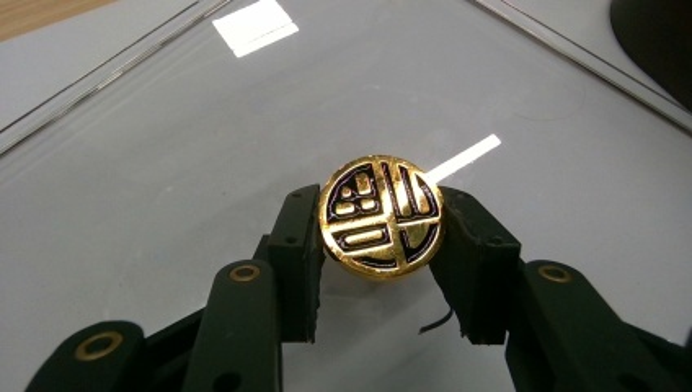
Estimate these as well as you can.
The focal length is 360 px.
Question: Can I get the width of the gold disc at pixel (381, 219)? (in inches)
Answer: approximately 1.1 in

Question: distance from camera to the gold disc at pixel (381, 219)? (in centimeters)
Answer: approximately 8.0 cm

